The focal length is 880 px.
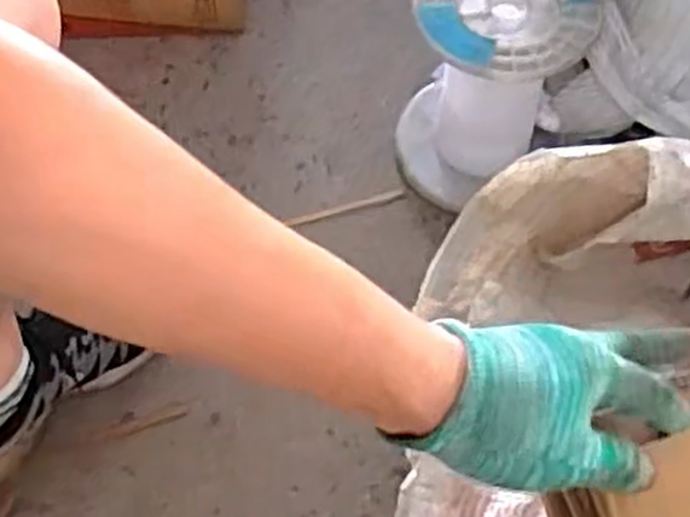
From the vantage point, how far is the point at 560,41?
779 mm

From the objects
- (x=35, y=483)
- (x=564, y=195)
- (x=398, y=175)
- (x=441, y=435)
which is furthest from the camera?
(x=398, y=175)

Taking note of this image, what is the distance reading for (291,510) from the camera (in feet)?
2.656

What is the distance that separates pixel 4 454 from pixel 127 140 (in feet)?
1.766

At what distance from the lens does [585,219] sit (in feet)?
2.474

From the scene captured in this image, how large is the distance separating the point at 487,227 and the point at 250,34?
471 millimetres

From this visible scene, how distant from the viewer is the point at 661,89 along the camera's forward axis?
30.28 inches

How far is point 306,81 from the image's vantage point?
40.96 inches

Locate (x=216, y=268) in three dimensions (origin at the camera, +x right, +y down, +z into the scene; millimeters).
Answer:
(-51, 4, 350)

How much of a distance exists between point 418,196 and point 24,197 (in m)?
0.666

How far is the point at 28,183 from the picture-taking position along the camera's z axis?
1.076ft

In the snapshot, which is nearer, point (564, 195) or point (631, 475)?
point (631, 475)

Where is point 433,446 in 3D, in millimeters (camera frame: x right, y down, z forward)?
(38, 80, 383)

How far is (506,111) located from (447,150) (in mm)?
78

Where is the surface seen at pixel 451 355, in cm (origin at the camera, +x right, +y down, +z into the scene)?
(4.5, 4.1, 37.9)

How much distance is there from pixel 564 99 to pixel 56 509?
612mm

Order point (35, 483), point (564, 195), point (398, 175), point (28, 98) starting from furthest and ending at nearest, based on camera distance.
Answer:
1. point (398, 175)
2. point (35, 483)
3. point (564, 195)
4. point (28, 98)

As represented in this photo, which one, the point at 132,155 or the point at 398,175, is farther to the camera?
the point at 398,175

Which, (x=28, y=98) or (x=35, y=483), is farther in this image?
(x=35, y=483)

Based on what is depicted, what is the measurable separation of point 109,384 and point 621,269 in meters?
0.497

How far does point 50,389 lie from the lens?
0.783 metres

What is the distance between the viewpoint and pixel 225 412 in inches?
33.57

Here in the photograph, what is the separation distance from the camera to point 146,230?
1.116ft
